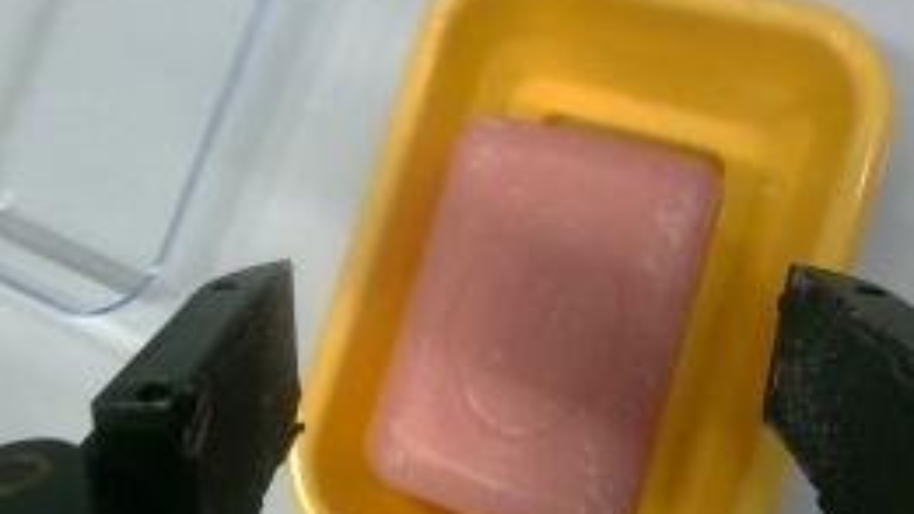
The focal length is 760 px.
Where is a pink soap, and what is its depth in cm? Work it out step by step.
Location: (551, 326)
Opposite edges: (414, 292), (677, 366)
Apparent size = √((677 - 414)² + (366 - 292)²) = 273 px
Physical size ≈ 5.1 cm
Distance = focal length · physical size / apparent size = 760 · 5.1 / 273 = 14.2 cm
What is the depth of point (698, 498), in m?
0.149
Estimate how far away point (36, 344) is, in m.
0.218
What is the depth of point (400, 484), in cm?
14.9
